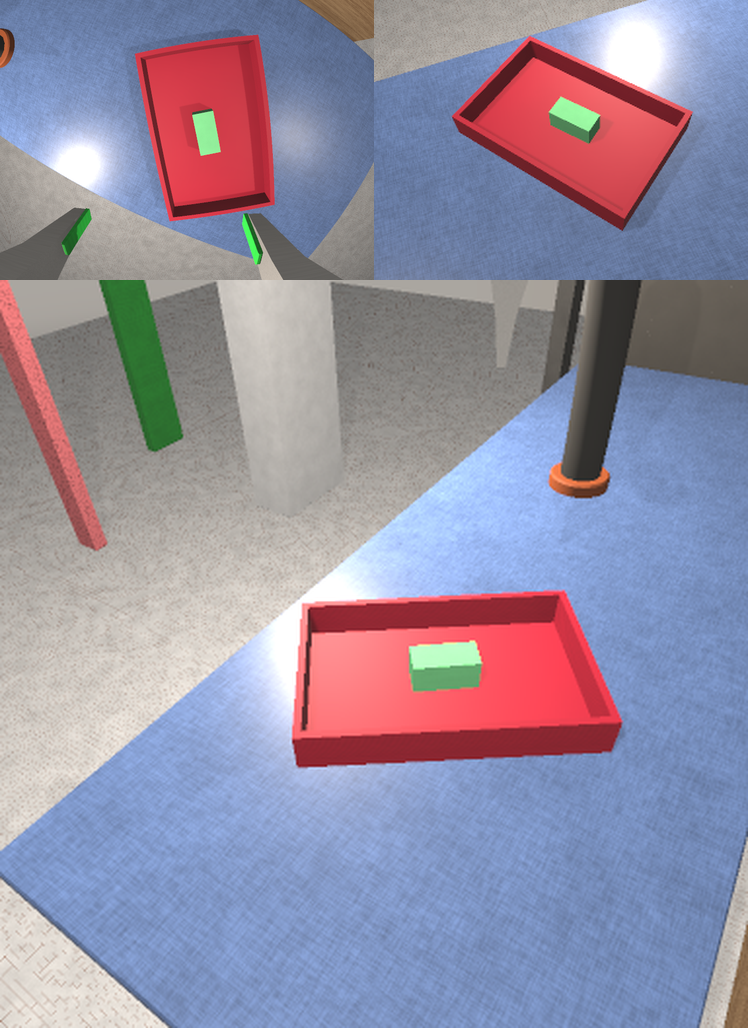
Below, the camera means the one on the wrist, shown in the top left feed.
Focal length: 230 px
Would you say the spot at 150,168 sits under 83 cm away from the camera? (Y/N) Y
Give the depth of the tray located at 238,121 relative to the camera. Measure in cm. Looks like 40.5 cm.
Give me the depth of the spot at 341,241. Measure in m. The spot at 341,241 sits about 1.423 m away.
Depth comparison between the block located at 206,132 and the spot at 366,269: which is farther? The spot at 366,269 is further.
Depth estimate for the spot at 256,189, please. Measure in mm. Looks like 436 mm.
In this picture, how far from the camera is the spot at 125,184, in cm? Estimated at 44.4 cm.
